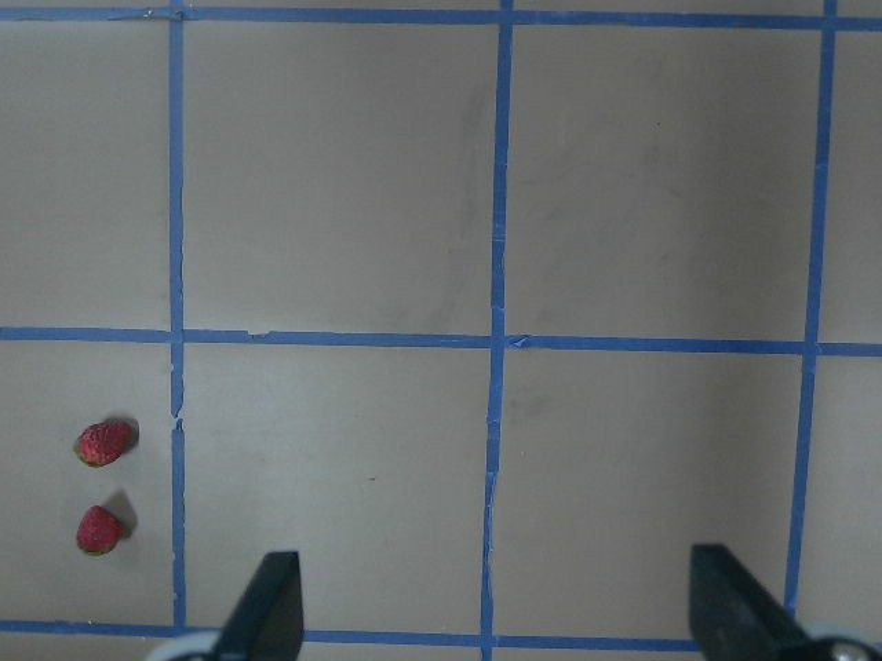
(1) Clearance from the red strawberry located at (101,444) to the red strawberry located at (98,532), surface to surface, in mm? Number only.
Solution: 33
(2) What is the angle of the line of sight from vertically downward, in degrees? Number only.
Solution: 5
